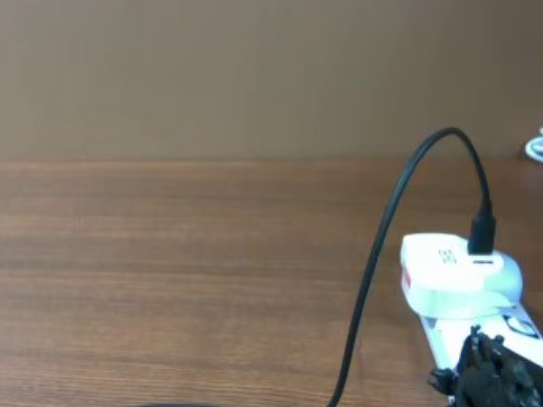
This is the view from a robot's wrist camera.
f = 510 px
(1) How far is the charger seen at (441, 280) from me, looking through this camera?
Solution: I'd estimate 34.3cm.
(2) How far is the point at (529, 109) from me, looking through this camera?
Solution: I'd estimate 60.7cm.
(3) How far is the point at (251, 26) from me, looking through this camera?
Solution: I'd estimate 55.5cm.
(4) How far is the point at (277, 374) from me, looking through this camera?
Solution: I'd estimate 33.5cm.
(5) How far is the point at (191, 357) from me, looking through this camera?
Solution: I'd estimate 34.5cm.
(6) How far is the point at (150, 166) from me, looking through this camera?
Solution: I'd estimate 61.5cm.
